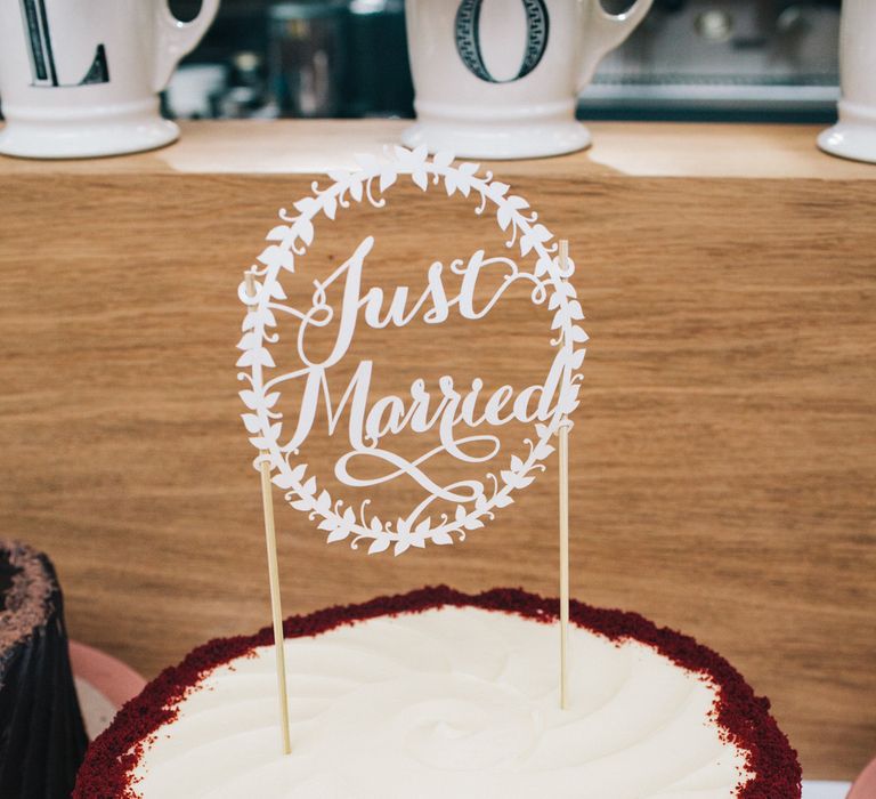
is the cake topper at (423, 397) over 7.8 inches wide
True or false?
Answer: False.
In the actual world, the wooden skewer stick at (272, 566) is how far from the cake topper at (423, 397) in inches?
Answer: 2.8 inches.
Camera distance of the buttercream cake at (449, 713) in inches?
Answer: 20.3 inches.
